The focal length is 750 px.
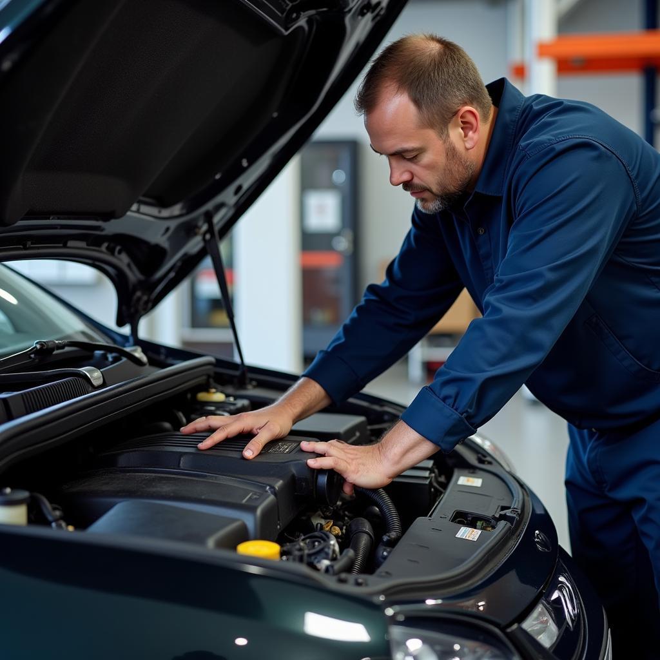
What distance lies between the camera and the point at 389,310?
1822mm

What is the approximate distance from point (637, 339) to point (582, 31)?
6708 mm

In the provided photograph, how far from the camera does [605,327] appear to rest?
144 cm

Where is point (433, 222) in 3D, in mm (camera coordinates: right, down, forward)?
(243, -252, 1757)

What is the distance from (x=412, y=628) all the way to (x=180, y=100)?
1115 mm

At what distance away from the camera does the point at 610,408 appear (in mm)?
1510

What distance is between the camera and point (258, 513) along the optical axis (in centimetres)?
113

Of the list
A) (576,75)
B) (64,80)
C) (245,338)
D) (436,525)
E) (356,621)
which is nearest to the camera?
(356,621)

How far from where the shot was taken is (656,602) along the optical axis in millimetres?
1608

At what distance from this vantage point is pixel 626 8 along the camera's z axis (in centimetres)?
715

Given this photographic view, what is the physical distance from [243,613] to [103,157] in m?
1.01

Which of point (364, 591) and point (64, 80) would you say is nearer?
point (364, 591)

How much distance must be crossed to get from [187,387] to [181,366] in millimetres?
52

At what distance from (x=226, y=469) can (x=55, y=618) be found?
1.32 feet

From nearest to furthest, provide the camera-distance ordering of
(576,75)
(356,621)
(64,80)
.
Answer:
(356,621) → (64,80) → (576,75)

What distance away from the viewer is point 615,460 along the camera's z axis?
156 centimetres

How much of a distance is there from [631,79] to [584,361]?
6.60m

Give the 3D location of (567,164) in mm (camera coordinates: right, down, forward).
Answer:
(412, -288, 1300)

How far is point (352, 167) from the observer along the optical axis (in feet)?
23.5

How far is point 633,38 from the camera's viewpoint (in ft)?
18.1

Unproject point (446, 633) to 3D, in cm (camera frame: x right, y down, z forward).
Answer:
(15, 39, 97)

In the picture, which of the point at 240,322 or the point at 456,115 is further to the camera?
the point at 240,322

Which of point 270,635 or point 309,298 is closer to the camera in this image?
point 270,635
